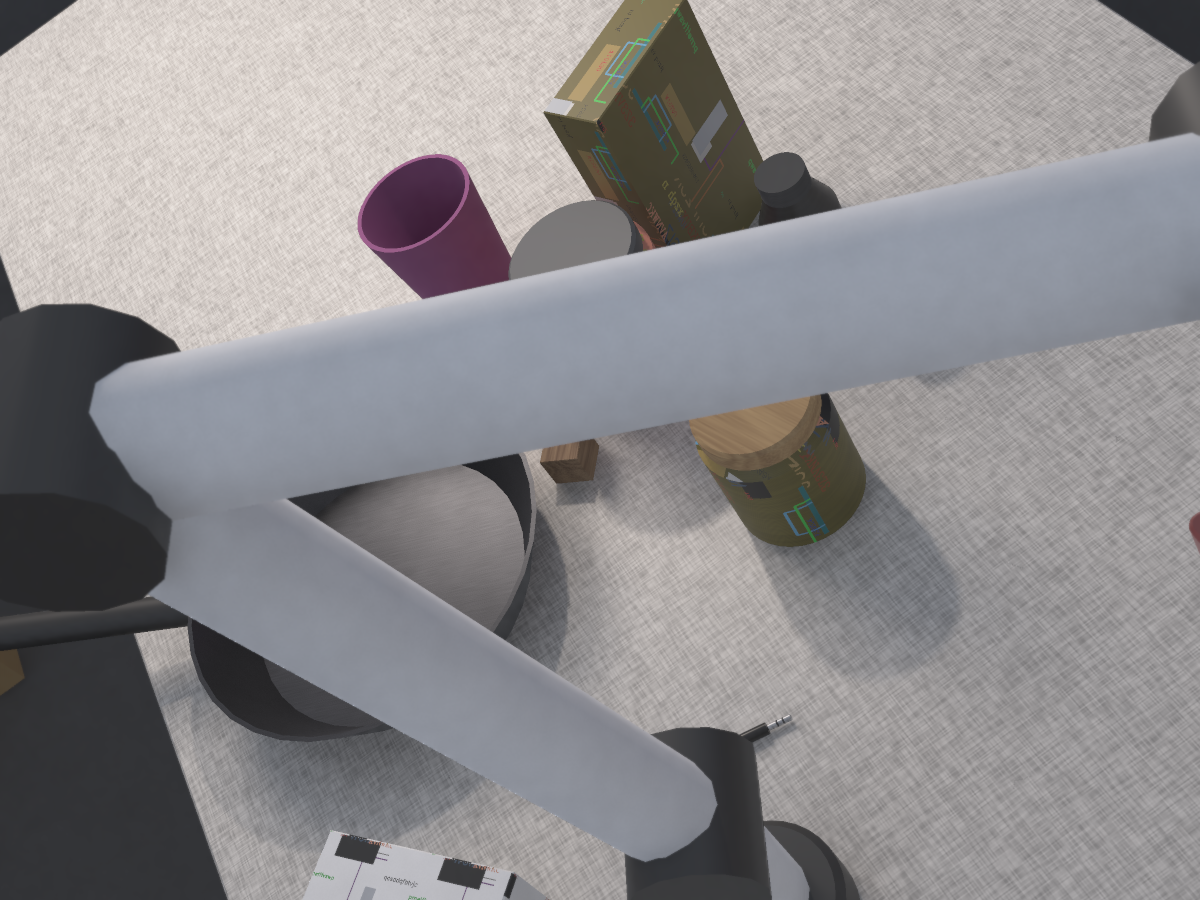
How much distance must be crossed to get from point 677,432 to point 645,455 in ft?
0.079

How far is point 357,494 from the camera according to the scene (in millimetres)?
1054

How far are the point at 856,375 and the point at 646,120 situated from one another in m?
0.559

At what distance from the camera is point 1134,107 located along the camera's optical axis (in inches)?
38.38

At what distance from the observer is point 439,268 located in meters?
1.015

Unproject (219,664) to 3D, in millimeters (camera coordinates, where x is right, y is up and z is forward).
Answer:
(-233, -132, 982)

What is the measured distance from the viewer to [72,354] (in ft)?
1.452

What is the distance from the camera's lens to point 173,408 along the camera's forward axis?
0.428 meters

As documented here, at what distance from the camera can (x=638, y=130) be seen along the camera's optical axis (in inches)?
36.74

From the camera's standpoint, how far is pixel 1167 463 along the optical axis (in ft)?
2.746

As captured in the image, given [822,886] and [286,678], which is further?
[286,678]

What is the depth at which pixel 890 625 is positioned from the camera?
0.850 m

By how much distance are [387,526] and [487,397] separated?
2.058 feet

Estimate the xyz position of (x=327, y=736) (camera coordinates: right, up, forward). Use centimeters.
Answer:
(-15.4, -16.1, 90.2)

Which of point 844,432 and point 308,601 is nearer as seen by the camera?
point 308,601

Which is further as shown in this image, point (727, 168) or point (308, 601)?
point (727, 168)

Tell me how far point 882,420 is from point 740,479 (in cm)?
12.3
